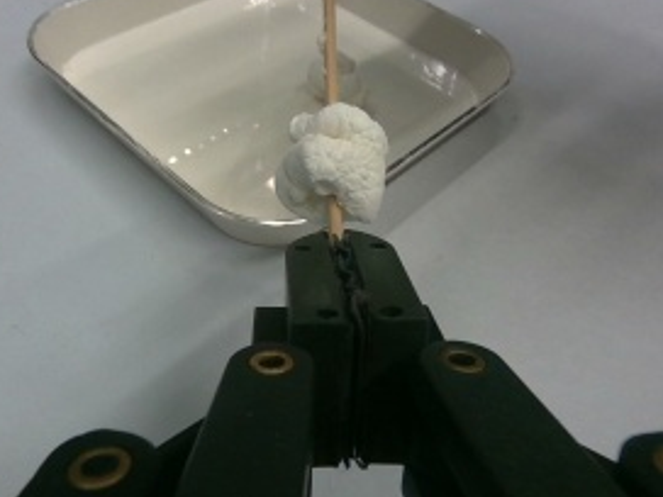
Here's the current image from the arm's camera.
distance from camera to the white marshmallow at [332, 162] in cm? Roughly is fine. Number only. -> 11
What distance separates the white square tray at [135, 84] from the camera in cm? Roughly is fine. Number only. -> 21
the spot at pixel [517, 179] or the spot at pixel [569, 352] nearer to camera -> spot at pixel [569, 352]
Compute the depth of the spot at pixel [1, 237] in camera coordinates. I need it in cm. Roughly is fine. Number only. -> 16
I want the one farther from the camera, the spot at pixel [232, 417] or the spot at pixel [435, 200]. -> spot at pixel [435, 200]
